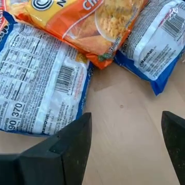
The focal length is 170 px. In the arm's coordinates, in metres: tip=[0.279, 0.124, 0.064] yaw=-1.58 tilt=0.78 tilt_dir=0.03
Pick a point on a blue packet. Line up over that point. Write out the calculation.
Blue packet: at (24, 85)
Spot straight below the gripper: (124, 138)
Error right in the image ≈ -0.097 m
Error up in the image ≈ 0.046 m
Image right, in the arm's axes = (cos(yaw), sin(yaw)) = (cos(-1.58), sin(-1.58)) = (-0.009, -1.000)
Image up, in the arm's axes = (-sin(yaw), cos(yaw)) = (1.000, -0.009)
Move = error right × image right + error up × image up = -0.097 × (-0.009, -1.000) + 0.046 × (1.000, -0.009) = (0.047, 0.097) m
New position = tip + move = (0.279, 0.124) + (0.047, 0.097) = (0.326, 0.221) m
Distance to move = √(0.047² + 0.097²) = 0.108 m
Lined up before moving (within 0.02 m)? 0.108 ≥ 0.02, so no
